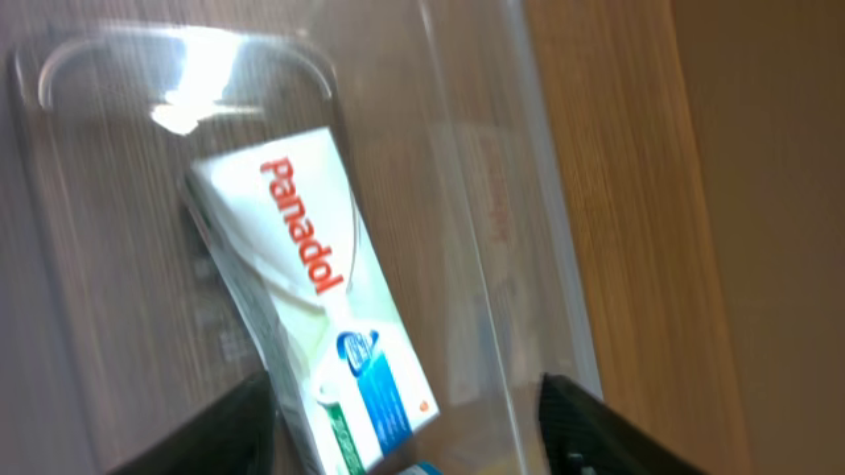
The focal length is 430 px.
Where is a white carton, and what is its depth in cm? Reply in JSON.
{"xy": [271, 199], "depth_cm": 14.6}
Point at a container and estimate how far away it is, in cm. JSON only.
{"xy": [145, 94], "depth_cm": 15.5}
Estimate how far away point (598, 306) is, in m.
0.289
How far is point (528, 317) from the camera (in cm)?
25.2
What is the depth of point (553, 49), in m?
0.286
